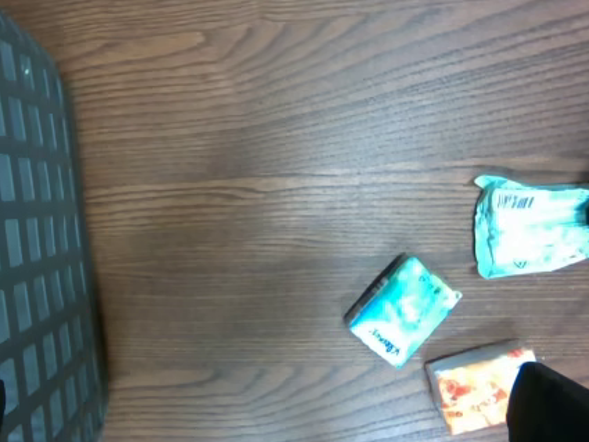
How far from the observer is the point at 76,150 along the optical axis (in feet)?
1.170

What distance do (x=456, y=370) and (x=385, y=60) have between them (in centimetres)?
24.5

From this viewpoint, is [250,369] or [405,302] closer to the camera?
[405,302]

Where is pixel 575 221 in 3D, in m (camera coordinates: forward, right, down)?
(0.346, 0.200, 0.000)

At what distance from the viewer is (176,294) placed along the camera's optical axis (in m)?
0.374

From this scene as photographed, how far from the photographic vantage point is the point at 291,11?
362mm

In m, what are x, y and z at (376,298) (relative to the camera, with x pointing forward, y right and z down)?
(0.350, 0.061, 0.059)

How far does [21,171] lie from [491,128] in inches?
13.18

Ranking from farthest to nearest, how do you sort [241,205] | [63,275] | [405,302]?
1. [241,205]
2. [405,302]
3. [63,275]

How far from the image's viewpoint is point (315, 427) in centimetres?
38.0

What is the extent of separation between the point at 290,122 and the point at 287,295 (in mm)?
141

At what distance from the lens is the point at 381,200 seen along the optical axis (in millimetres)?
370

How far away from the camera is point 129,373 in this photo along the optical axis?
0.377 metres

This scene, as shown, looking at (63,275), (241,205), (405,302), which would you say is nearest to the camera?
(63,275)

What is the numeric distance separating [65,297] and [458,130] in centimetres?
31.6

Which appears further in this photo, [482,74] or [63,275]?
[482,74]

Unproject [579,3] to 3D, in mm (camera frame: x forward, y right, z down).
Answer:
(364, 211, -162)

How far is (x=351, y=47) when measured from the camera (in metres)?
0.364

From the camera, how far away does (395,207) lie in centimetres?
37.1

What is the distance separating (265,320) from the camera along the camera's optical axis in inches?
14.77

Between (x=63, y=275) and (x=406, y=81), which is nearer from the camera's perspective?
(x=63, y=275)

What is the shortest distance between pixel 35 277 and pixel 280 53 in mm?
247

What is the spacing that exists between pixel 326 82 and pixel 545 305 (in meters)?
0.247
